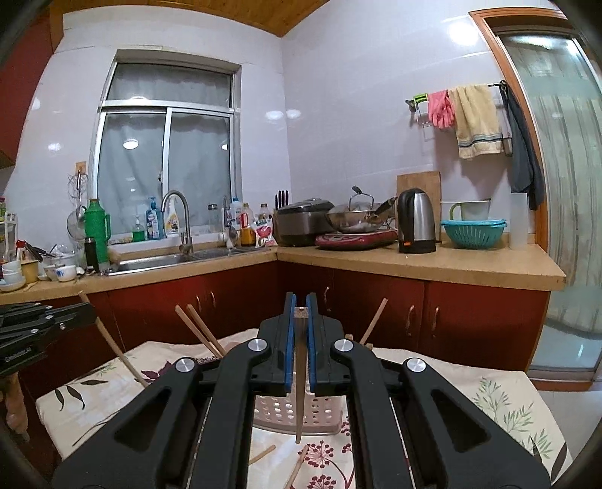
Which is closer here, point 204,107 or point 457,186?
point 457,186

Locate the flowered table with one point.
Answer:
[500, 399]

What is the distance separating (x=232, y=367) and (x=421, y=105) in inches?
51.72

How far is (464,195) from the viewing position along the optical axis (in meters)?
0.886

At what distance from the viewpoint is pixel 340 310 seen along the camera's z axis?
833 millimetres

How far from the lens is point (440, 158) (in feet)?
3.122

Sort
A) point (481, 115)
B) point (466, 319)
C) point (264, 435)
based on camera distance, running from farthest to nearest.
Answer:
point (481, 115) → point (466, 319) → point (264, 435)

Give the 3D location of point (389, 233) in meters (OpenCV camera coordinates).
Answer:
(0.397, -0.040, 0.995)

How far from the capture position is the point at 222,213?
59.25 inches

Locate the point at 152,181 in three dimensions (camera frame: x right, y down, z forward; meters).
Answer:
(-1.041, -0.430, 1.344)

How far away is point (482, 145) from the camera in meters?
0.688

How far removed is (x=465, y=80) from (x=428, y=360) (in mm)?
1248

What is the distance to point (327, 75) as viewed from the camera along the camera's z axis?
1.405 metres

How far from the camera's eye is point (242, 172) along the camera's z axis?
1589mm

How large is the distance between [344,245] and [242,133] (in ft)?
3.999

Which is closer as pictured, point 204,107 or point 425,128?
point 425,128

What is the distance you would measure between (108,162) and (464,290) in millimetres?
2022

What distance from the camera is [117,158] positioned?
1183mm
